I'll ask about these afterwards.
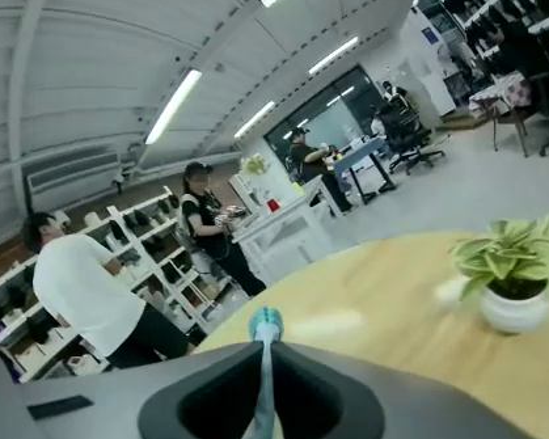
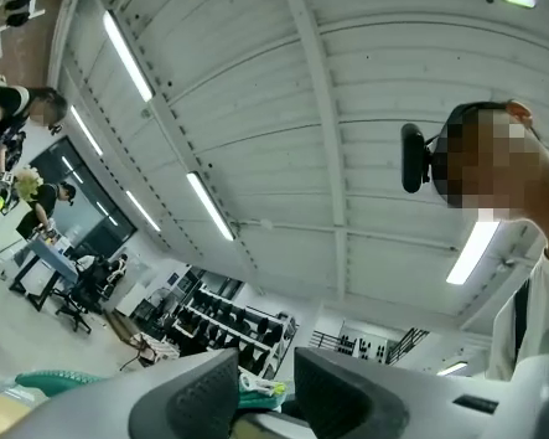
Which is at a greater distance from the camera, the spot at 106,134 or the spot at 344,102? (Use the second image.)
the spot at 106,134
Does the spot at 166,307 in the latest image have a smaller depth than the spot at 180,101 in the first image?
no
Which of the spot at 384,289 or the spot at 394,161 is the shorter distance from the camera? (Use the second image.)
the spot at 394,161
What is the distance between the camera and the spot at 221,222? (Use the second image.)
2.67 m
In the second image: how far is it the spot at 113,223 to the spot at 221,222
3.82 m
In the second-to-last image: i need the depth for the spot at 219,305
2.57 m
